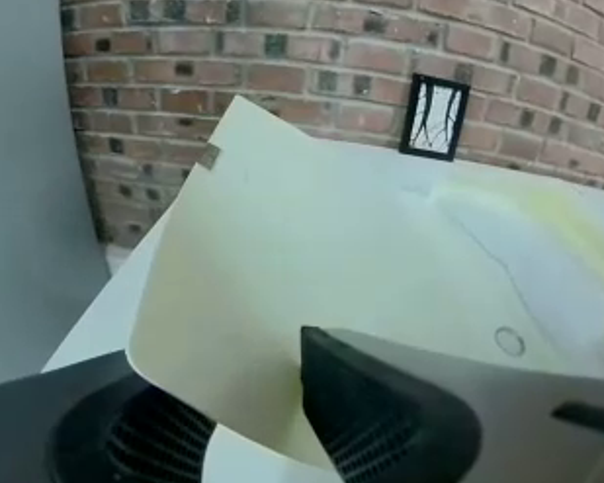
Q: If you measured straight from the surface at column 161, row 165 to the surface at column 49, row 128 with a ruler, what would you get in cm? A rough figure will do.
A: ~26 cm
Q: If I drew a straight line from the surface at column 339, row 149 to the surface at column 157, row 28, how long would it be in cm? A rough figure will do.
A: ~43 cm
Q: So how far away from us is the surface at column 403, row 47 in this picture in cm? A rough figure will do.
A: ~46 cm
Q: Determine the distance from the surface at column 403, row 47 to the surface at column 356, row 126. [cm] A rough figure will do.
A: ~17 cm
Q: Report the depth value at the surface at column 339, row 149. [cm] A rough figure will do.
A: ~54 cm
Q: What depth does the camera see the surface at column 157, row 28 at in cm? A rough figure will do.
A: ~43 cm
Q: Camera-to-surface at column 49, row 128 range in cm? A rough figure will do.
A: ~42 cm
